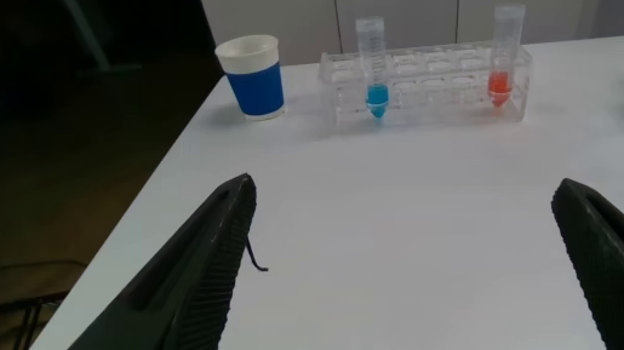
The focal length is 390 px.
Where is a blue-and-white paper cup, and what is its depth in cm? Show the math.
Pixel: (248, 58)
Endpoints: (246, 37), (254, 119)
Apparent size = √((254 − 246)² + (119 − 37)²) = 82 px
Real size ≈ 10.6 cm
Depth = focal length × real size ÷ apparent size = 390 × 10.6 ÷ 82 = 50.4 cm
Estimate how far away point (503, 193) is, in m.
0.371
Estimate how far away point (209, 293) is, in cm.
8.5
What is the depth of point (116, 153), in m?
2.013
